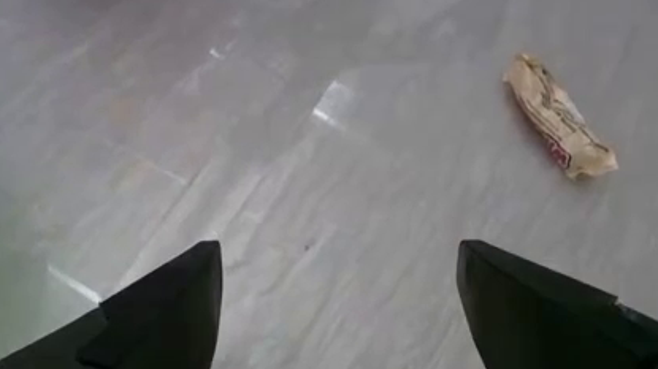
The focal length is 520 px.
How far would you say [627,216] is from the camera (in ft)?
0.95

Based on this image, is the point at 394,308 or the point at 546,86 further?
the point at 546,86

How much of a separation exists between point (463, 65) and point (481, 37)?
1.03 inches

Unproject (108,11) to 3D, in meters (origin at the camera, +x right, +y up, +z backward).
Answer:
(-0.120, 0.094, -0.269)

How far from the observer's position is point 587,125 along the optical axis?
12.03 inches

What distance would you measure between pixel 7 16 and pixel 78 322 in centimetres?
25.4

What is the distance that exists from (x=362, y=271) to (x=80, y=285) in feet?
0.42

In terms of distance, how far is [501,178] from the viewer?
11.08 inches

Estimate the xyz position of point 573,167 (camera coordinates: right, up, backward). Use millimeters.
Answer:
(130, 9, -283)

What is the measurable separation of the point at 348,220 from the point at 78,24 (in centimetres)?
17.6

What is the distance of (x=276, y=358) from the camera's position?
22.4cm

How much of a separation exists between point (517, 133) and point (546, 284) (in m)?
0.23

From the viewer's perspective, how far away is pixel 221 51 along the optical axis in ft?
0.90

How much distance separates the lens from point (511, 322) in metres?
0.09

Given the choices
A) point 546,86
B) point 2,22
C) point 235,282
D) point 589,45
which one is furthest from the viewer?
point 589,45

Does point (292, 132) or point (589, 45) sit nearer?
point (292, 132)

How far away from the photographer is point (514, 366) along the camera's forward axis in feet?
0.29

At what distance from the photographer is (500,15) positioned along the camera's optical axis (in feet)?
1.07

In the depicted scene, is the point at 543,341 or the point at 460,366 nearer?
the point at 543,341

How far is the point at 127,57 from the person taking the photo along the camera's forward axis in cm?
26.2

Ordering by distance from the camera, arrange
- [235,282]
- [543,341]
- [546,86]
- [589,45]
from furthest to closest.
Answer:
1. [589,45]
2. [546,86]
3. [235,282]
4. [543,341]

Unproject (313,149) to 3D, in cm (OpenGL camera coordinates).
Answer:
(-0.9, 1.8, -26.5)

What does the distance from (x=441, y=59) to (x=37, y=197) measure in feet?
0.75
